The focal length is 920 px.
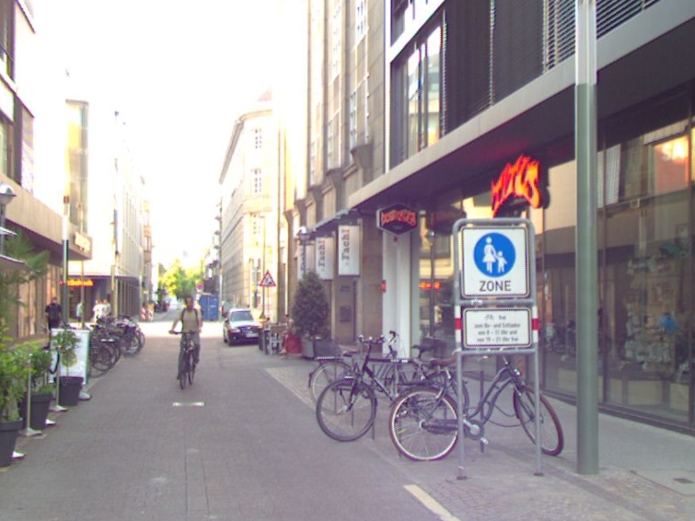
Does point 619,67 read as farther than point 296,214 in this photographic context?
No

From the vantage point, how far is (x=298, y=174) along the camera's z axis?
1778 inches

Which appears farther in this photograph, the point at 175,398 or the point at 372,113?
the point at 372,113

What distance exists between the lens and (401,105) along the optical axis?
2322cm

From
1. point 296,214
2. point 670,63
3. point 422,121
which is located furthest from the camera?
point 296,214

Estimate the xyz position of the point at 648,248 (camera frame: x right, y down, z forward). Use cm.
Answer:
(428, -16, 1324)

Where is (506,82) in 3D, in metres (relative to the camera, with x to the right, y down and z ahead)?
(2.67, -2.91, 15.59)

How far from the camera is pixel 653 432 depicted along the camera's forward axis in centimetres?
1039

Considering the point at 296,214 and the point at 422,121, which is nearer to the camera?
the point at 422,121

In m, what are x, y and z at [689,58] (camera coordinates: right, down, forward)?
(3.43, -1.98, 9.44)

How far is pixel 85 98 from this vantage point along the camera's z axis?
2730 inches

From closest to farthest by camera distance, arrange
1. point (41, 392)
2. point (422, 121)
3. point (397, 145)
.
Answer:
1. point (41, 392)
2. point (422, 121)
3. point (397, 145)

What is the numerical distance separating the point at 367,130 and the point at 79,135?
45415 mm

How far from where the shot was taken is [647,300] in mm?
13048

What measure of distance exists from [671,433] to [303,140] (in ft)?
114

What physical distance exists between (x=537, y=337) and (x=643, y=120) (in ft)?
18.8

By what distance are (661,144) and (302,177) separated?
31.0 metres

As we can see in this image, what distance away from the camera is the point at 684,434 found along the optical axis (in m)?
10.1

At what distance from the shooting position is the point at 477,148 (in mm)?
14728

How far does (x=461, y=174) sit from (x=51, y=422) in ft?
29.2

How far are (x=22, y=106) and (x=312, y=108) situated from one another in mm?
13438

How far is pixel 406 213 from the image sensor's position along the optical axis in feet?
69.3

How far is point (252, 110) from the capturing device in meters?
79.9
